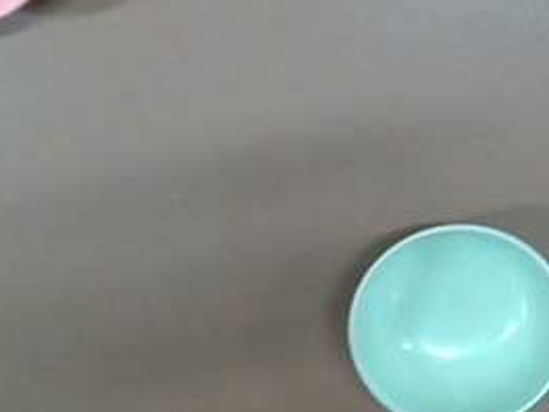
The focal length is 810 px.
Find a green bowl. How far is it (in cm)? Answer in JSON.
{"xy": [458, 313], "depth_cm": 54.1}
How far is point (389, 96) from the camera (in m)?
0.50
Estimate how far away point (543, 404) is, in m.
0.56
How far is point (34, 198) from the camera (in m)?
0.54
